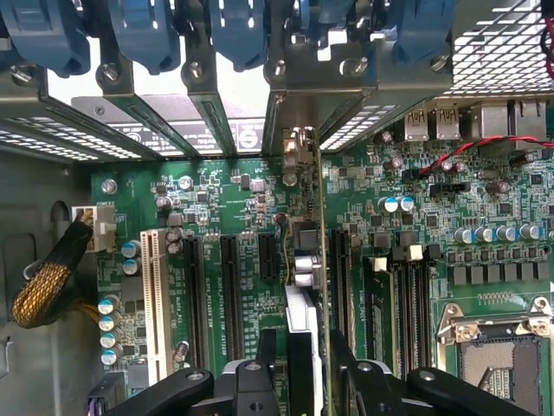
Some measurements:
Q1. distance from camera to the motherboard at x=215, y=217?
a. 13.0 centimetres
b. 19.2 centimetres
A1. b

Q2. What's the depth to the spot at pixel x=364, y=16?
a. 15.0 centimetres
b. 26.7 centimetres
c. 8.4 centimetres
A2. c

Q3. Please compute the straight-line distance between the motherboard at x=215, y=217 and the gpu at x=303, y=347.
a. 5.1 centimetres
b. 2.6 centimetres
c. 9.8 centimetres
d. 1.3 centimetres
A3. c

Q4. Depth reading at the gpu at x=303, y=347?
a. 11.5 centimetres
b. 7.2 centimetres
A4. a

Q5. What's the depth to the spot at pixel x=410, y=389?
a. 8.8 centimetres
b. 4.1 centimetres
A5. a

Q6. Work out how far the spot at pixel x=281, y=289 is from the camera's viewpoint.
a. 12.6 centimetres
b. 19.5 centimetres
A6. b

